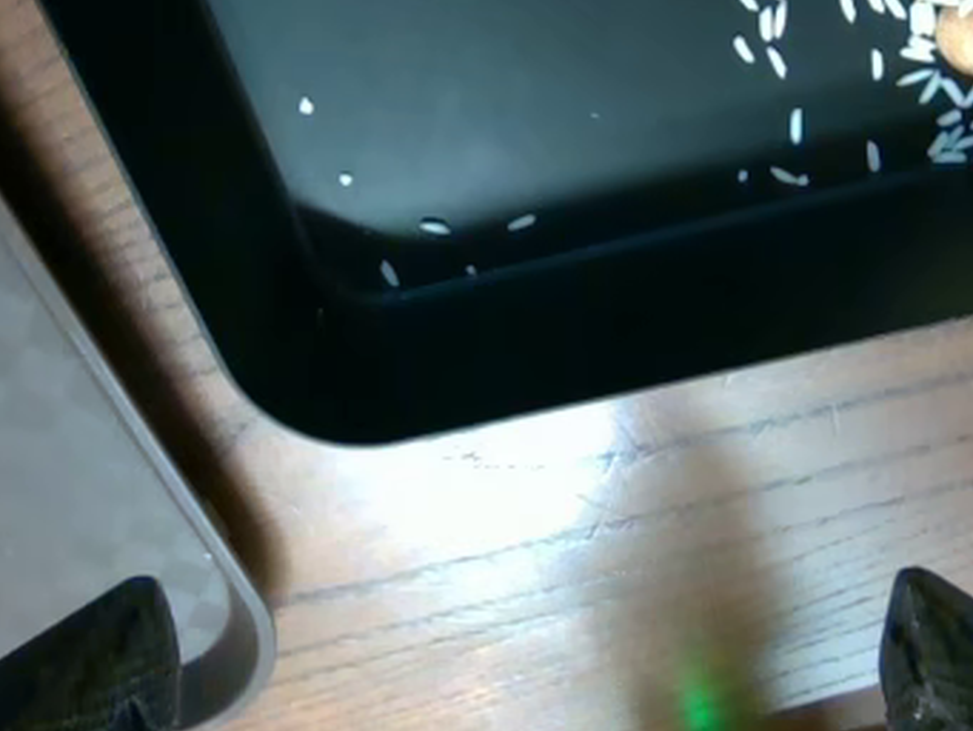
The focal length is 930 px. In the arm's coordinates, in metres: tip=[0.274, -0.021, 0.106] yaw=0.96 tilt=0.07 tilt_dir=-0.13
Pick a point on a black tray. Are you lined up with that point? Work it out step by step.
Black tray: pixel (497, 32)
Where the gripper would land: (495, 217)
Gap right in the picture ~ 0.001 m
Gap up in the picture ~ 0.039 m
Picture right, in the arm's axes = (cos(yaw), sin(yaw)) = (cos(0.96), sin(0.96)) = (0.574, 0.819)
Picture up, in the arm's axes = (-sin(yaw), cos(yaw)) = (-0.819, 0.574)
Move = gap right * picture right + gap up * picture up = 0.001 * (0.574, 0.819) + 0.039 * (-0.819, 0.574) = (-0.031, 0.023) m
Goal = tip + move = (0.274, -0.021) + (-0.031, 0.023) = (0.243, 0.002) m
Distance to move = sqrt((-0.031)**2 + 0.023**2) = 0.039 m
Lined up (within 0.02 m)? 0.039 >= 0.02, so no
